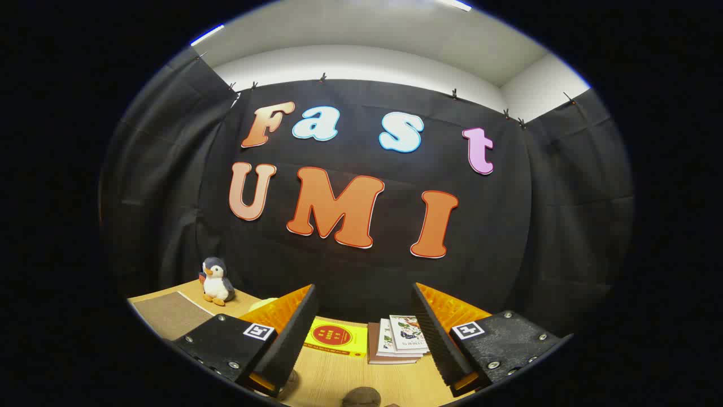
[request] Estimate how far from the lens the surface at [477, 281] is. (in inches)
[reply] 27.6
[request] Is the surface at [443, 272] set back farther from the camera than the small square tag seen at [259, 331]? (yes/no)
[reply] Yes.
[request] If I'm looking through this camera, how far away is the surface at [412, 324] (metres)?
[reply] 0.539
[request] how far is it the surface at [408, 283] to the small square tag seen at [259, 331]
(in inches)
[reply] 29.4
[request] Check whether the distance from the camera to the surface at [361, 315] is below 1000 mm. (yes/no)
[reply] Yes.
